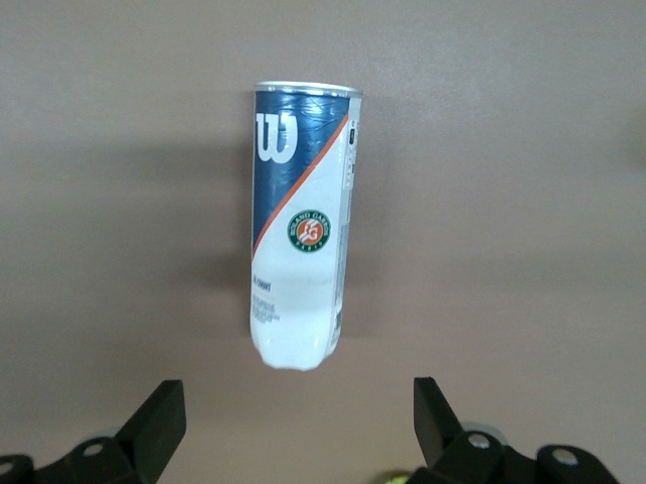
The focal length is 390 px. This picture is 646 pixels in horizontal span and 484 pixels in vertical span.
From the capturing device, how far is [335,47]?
0.961 feet

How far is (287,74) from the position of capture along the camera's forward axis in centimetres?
29.9

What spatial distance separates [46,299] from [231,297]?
172mm

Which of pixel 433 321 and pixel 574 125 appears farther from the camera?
pixel 433 321

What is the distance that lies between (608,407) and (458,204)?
0.274 m

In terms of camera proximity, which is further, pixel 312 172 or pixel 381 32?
pixel 381 32

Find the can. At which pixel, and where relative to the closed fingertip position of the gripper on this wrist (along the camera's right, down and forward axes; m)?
(301, 233), offset (-0.005, -0.067, 0.103)

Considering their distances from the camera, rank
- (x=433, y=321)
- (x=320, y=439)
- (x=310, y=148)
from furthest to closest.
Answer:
(x=320, y=439) → (x=433, y=321) → (x=310, y=148)

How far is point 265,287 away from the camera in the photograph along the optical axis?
0.286 meters

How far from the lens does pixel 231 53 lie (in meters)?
0.294

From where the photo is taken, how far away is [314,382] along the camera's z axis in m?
0.386

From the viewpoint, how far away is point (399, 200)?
0.329 m

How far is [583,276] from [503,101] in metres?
0.176

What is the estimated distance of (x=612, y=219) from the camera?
333 mm

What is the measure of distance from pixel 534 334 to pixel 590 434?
14.3 centimetres

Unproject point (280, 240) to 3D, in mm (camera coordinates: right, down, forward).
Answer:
(-31, -2, 270)

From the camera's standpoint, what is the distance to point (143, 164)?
320 mm

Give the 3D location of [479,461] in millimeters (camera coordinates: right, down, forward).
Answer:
(38, 54, 96)
